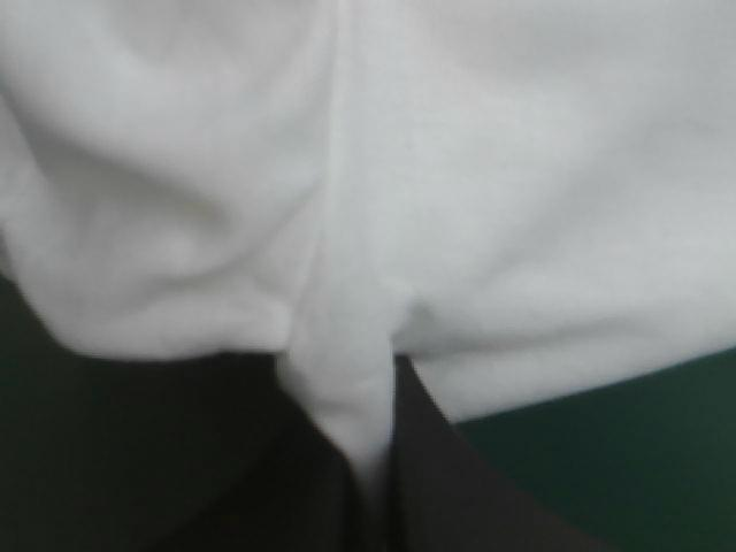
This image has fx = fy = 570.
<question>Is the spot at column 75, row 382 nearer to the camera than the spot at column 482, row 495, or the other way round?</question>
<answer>spot at column 482, row 495</answer>
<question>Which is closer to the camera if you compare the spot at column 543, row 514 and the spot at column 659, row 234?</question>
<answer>spot at column 543, row 514</answer>
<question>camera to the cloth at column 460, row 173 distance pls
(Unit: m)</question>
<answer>0.105</answer>
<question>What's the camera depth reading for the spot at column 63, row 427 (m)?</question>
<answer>0.117</answer>
